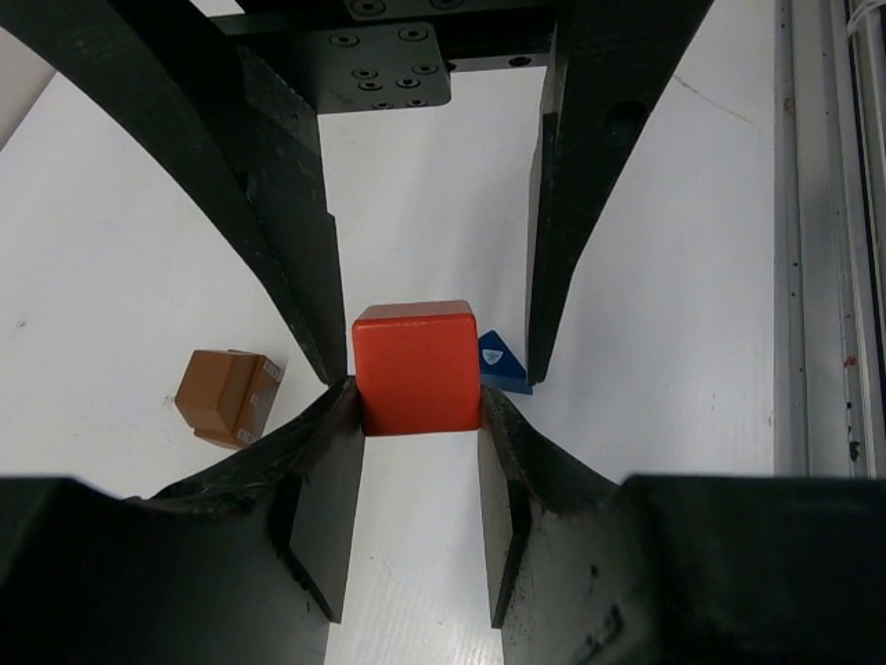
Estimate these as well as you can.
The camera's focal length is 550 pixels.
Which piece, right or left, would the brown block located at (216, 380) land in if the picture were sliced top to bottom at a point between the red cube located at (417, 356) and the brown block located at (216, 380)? left
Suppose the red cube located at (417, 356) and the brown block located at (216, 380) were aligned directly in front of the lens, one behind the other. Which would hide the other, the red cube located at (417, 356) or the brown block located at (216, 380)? the red cube
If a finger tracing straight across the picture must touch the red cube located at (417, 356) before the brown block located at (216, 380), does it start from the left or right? right
